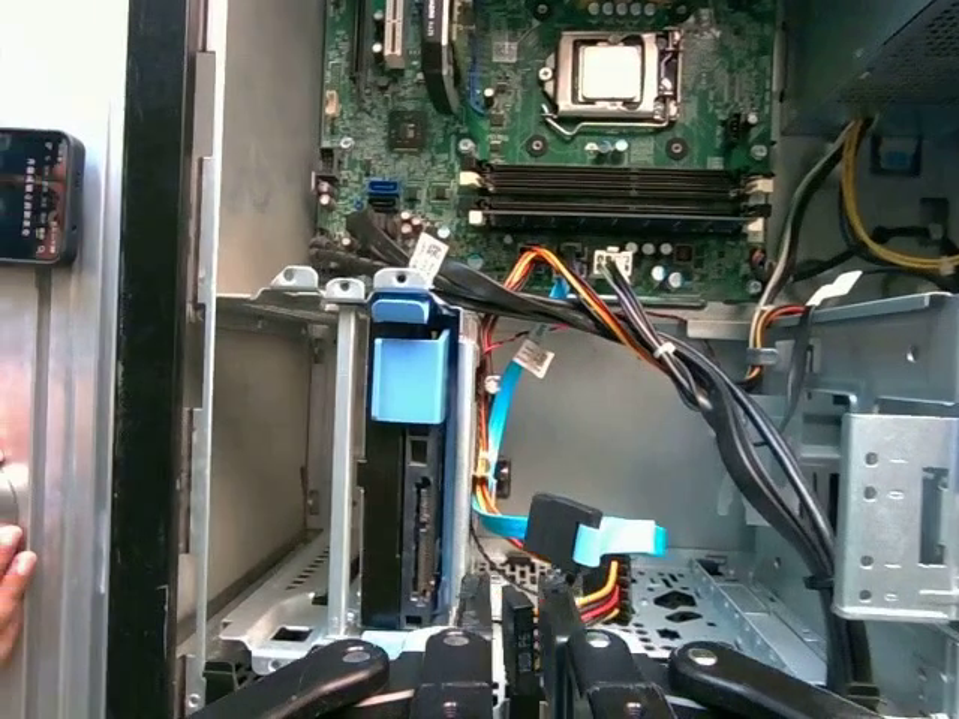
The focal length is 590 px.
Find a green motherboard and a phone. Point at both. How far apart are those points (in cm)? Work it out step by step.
Green motherboard: pixel (544, 131), depth ≈ 32.1 cm
Phone: pixel (41, 161), depth ≈ 34.2 cm
Gap in the image plane ≈ 29.1 cm
Depth gap = 34.2 − 32.1 = 2.1 cm
Straight-line distance = √(gap in the image plane² + depth gap²) = √(29.1² + 2.1²) = 29.2 cm
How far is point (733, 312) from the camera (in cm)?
32.4
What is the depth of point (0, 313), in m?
0.358
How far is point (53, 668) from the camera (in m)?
0.360
